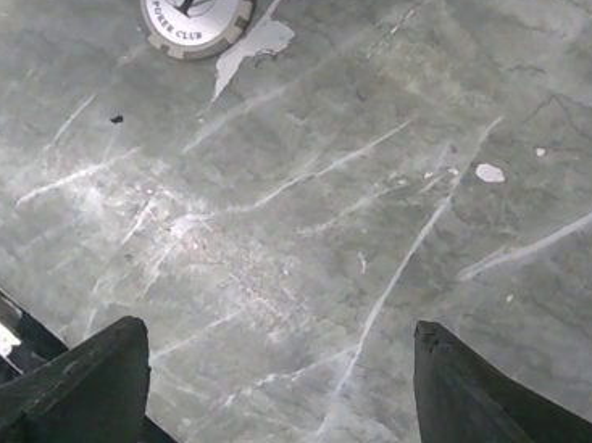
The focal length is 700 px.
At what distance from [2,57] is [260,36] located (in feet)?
0.310

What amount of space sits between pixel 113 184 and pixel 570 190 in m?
0.146

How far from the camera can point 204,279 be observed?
0.764ft

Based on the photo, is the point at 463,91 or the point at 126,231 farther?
the point at 126,231

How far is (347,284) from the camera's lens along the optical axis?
0.724 ft

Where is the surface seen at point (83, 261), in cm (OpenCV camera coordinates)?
(-7.4, 1.4, 24.4)

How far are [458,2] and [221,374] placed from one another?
139 millimetres

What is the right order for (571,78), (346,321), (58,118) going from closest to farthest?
(571,78) → (346,321) → (58,118)

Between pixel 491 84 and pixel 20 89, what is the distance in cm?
15.9

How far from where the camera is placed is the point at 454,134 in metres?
0.210

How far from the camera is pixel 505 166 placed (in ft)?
0.678

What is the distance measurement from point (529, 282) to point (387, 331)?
0.045 metres

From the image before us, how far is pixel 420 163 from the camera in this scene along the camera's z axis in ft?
0.699

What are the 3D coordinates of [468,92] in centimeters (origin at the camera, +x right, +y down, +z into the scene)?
(5.1, -3.8, 20.8)

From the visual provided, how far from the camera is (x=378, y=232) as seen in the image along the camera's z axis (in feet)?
0.713

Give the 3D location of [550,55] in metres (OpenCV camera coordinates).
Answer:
(0.073, -0.048, 0.202)

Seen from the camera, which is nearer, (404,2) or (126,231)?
(404,2)

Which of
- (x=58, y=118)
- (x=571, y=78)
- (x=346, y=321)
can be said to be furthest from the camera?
(x=58, y=118)

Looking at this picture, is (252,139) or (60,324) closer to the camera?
(252,139)

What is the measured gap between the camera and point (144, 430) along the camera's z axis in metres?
0.242

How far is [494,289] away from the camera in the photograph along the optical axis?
20.9 centimetres

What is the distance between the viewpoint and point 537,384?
208mm

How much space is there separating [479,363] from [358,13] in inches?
5.27
